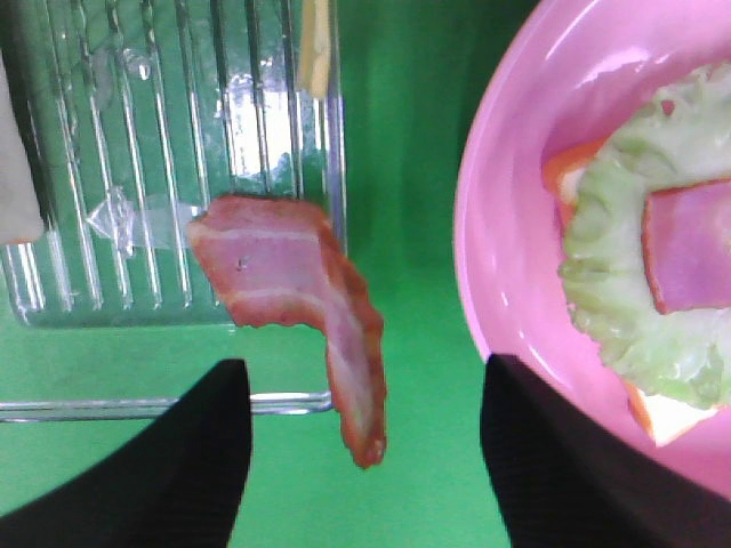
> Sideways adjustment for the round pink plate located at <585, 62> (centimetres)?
right by 7.1
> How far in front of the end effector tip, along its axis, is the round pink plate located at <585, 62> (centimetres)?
8.5
